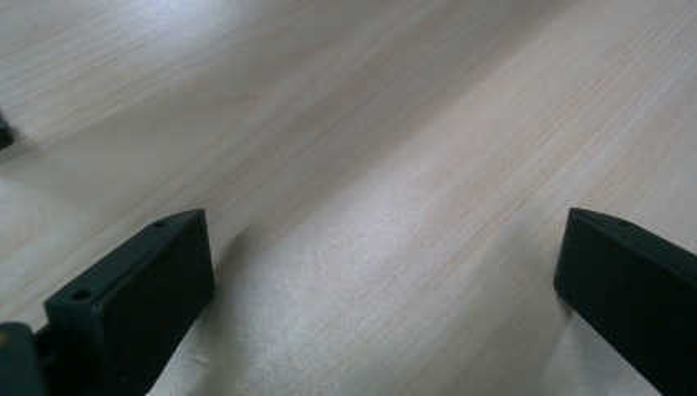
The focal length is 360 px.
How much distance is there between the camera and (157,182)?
5.72 inches

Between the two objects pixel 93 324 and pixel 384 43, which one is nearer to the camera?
pixel 93 324

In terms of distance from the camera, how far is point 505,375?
11.8 centimetres

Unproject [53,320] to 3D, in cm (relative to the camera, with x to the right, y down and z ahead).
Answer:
(-5.0, 2.1, 6.0)

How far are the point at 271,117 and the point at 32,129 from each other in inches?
4.14

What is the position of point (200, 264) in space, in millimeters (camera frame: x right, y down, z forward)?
(-38, 17, 92)

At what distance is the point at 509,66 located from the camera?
173 mm

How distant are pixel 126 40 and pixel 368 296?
0.567 feet

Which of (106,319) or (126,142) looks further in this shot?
(126,142)

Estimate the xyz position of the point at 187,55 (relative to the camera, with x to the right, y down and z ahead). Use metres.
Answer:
(-0.079, -0.070, 0.174)

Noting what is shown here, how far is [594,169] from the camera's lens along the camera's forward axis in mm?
150

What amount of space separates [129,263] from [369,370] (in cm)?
8.2

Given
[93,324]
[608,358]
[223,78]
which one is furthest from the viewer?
[223,78]

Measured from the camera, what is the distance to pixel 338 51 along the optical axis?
0.575ft

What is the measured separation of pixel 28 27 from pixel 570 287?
10.34 inches

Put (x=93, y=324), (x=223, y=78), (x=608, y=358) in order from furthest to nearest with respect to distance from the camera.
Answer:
(x=223, y=78)
(x=608, y=358)
(x=93, y=324)

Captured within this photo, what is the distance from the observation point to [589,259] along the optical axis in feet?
0.287

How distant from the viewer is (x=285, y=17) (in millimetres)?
185

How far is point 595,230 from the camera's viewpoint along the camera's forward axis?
0.277ft

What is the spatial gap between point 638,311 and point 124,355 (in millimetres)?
104

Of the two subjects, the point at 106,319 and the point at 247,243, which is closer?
the point at 106,319

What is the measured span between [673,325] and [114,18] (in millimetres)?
247

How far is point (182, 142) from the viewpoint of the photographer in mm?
153
